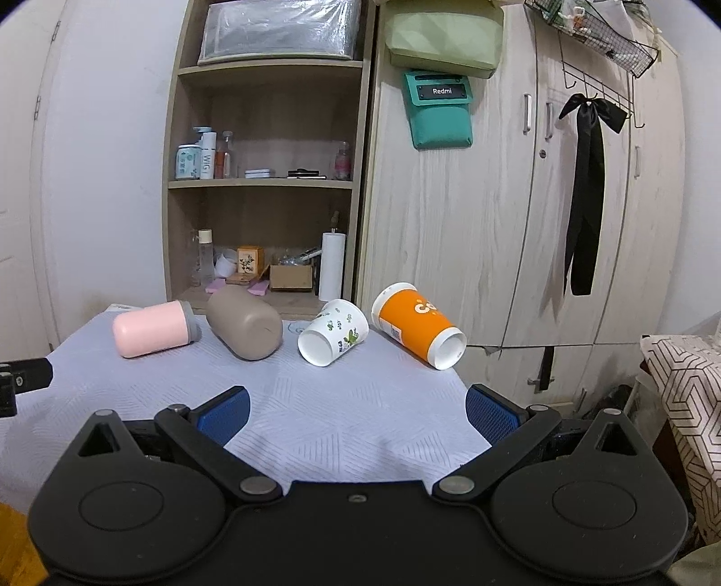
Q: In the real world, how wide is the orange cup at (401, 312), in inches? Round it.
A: I'd estimate 3 inches.
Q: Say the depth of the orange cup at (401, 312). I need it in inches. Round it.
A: Close to 19 inches.
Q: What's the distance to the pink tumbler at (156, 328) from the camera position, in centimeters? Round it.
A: Estimated at 38 centimeters.
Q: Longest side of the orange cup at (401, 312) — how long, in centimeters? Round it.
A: I make the orange cup at (401, 312) about 15 centimeters.
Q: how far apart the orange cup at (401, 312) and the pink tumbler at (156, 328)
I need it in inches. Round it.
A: Close to 13 inches.
